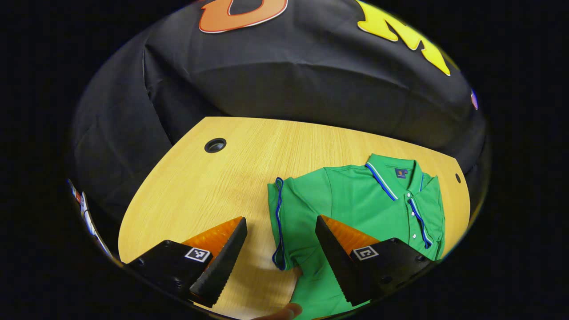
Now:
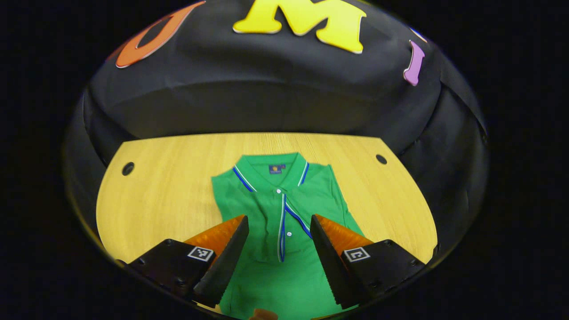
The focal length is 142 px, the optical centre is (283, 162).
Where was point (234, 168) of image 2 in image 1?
[367, 165]
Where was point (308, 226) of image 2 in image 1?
[425, 230]
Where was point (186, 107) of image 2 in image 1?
[307, 89]
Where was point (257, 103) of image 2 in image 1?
[381, 104]
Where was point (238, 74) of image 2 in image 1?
[370, 70]
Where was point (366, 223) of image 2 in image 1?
[450, 231]
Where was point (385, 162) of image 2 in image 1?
[459, 181]
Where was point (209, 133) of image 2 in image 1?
[324, 124]
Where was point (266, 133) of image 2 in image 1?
[381, 136]
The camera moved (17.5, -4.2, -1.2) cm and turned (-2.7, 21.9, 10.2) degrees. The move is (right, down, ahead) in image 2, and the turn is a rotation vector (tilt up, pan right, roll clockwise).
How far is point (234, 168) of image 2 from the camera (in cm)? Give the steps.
In image 1: (367, 165)
Lens distortion: too large to triangulate
Depth ≈ 31.3 cm
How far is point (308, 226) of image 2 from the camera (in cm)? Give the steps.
In image 1: (425, 230)
Lens distortion: too large to triangulate
Depth ≈ 23.6 cm
